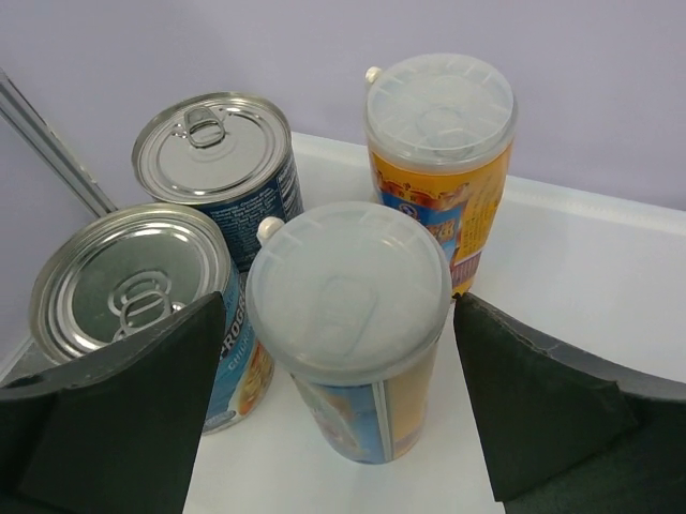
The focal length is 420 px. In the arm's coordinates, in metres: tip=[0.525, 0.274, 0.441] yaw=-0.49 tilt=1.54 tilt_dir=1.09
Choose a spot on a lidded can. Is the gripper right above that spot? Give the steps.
Lidded can: pixel (348, 311)
Going straight down, the gripper lands at: (337, 305)
Error right in the image ~ 0.005 m
Error up in the image ~ -0.012 m
Image right, in the arm's axes = (cos(yaw), sin(yaw)) = (cos(-0.49), sin(-0.49)) = (0.882, -0.471)
Image up, in the arm's axes = (-sin(yaw), cos(yaw)) = (0.471, 0.882)
Move = error right * image right + error up * image up = 0.005 * (0.882, -0.471) + (-0.012) * (0.471, 0.882) = (-0.001, -0.013) m
Target = tip + move = (0.525, 0.274) + (-0.001, -0.013) = (0.524, 0.261) m
Distance to move = sqrt((-0.001)**2 + (-0.013)**2) = 0.013 m
Lined up (within 0.02 m)? 0.013 < 0.02, so yes
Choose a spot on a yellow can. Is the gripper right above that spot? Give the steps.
Yellow can: pixel (440, 161)
Going straight down, the gripper lands at: (337, 305)
Error right in the image ~ 0.042 m
Error up in the image ~ 0.054 m
Image right, in the arm's axes = (cos(yaw), sin(yaw)) = (cos(-0.49), sin(-0.49)) = (0.882, -0.471)
Image up, in the arm's axes = (-sin(yaw), cos(yaw)) = (0.471, 0.882)
Move = error right * image right + error up * image up = 0.042 * (0.882, -0.471) + 0.054 * (0.471, 0.882) = (0.062, 0.028) m
Target = tip + move = (0.525, 0.274) + (0.062, 0.028) = (0.587, 0.302) m
Distance to move = sqrt(0.062**2 + 0.028**2) = 0.068 m
Lined up (within 0.02 m)? 0.068 >= 0.02, so no
